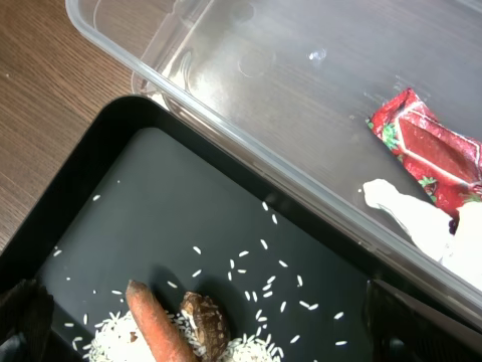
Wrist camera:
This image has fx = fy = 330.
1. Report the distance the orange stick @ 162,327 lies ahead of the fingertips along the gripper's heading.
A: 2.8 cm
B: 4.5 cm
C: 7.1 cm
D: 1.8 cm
C
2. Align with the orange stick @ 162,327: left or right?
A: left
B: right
A
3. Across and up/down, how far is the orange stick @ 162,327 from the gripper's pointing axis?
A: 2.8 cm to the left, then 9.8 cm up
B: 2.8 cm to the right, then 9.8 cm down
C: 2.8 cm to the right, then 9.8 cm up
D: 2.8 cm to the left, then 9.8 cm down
D
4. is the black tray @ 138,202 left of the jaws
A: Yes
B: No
A
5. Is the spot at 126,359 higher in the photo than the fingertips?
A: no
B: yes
A
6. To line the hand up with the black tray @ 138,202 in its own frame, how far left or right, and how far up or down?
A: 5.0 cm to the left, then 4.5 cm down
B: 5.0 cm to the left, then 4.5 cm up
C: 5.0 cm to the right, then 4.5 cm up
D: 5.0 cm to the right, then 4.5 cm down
A
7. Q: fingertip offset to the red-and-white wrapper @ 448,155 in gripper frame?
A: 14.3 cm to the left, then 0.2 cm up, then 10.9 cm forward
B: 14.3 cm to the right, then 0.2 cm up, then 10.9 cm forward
B
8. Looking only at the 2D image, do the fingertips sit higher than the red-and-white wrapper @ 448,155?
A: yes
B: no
B
